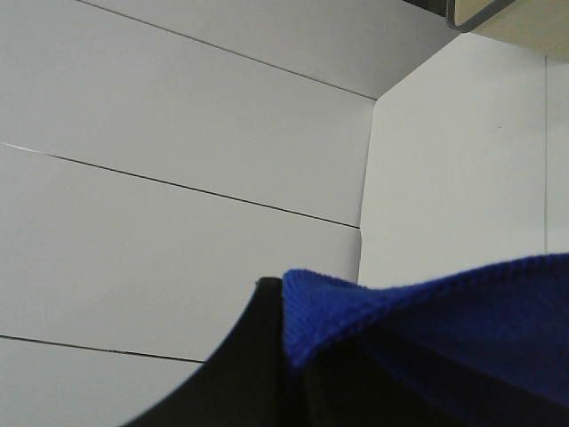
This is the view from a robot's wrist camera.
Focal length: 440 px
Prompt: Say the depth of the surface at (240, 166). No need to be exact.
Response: The distance from the camera to the surface at (240, 166) is 1.18 m.

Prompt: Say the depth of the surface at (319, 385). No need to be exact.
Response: The distance from the camera to the surface at (319, 385) is 0.07 m.

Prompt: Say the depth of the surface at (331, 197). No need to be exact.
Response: The distance from the camera to the surface at (331, 197) is 1.25 m.

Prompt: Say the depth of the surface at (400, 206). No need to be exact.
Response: The distance from the camera to the surface at (400, 206) is 1.07 m.

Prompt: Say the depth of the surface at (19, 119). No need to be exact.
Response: The distance from the camera to the surface at (19, 119) is 1.04 m.

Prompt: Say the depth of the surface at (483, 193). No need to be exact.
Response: The distance from the camera to the surface at (483, 193) is 0.81 m.

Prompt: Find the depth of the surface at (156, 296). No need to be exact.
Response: The distance between the lens and the surface at (156, 296) is 1.05 m.

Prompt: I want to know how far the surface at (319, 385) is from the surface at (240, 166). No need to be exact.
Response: Taking depth into account, the surface at (319, 385) and the surface at (240, 166) are 1.13 m apart.

